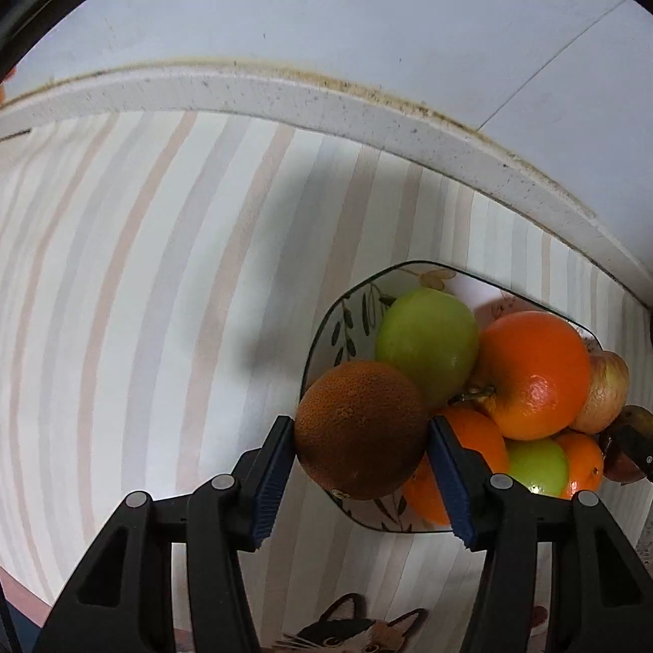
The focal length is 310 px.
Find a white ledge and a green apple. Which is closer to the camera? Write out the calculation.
White ledge: pixel (307, 100), depth ~ 15.2 cm
Green apple: pixel (425, 341), depth ~ 12.8 cm
Depths: 12.8 < 15.2
Closer to the camera: green apple
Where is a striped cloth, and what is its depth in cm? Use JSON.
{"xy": [131, 301], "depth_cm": 14.3}
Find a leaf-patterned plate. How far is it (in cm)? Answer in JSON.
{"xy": [342, 321], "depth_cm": 15.2}
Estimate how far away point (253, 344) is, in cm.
16.1
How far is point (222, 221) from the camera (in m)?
0.161
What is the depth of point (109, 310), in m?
0.138
